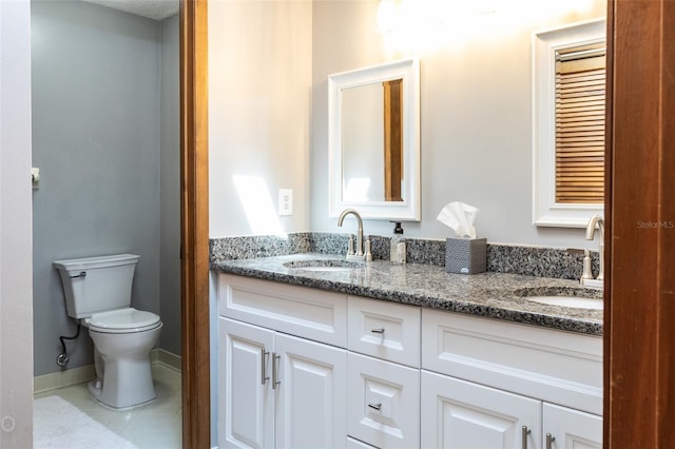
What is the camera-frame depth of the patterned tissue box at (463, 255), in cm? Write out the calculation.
Edge pixels: (445, 255), (487, 255)
True size across the view ≈ 14.6 cm
Size in the image = 487 - 445 = 42 px
Focal length ≈ 530 px
Depth = focal length * true size / size in the image = 530 * 14.6 / 42 = 184.2 cm
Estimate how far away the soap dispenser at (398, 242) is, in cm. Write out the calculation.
Edge pixels: (397, 221), (397, 263)
True size across the view ≈ 16.9 cm
Size in the image = 263 - 221 = 42 px
Depth = focal length * true size / size in the image = 530 * 16.9 / 42 = 213.3 cm
